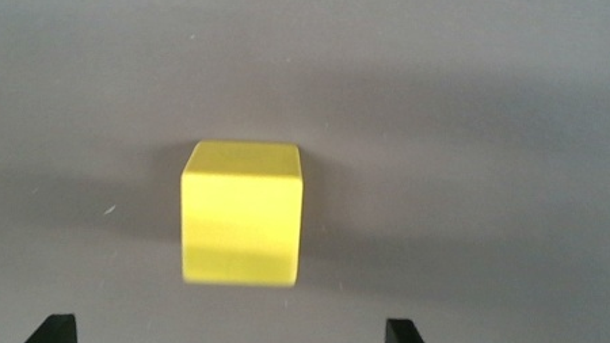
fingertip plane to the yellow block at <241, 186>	5.4 centimeters
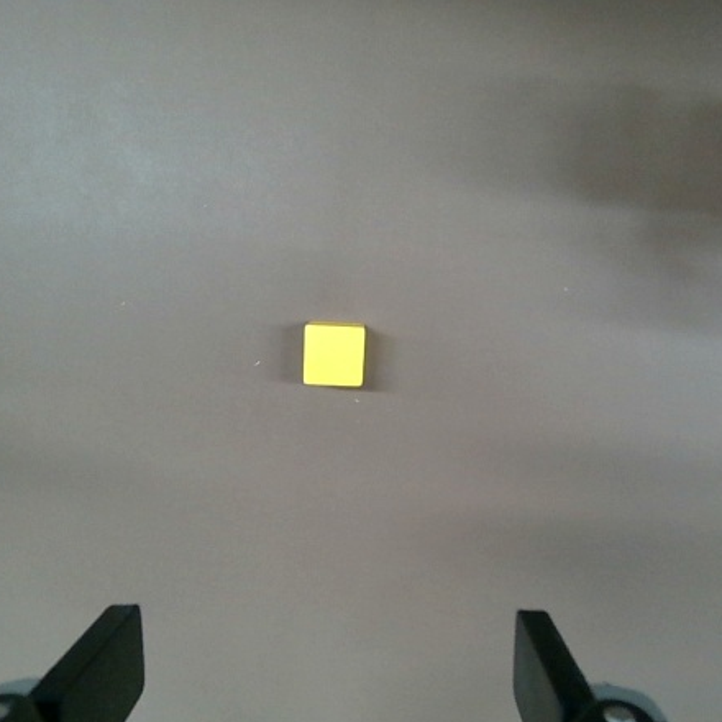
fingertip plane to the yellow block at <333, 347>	37.0 centimeters
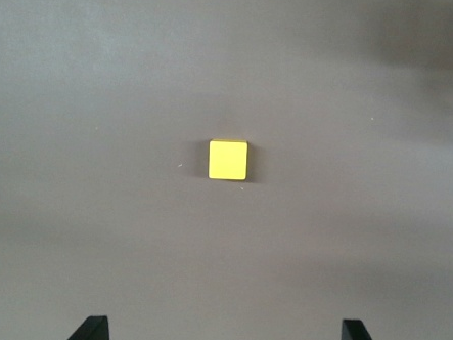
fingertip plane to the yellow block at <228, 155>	37.0 centimeters
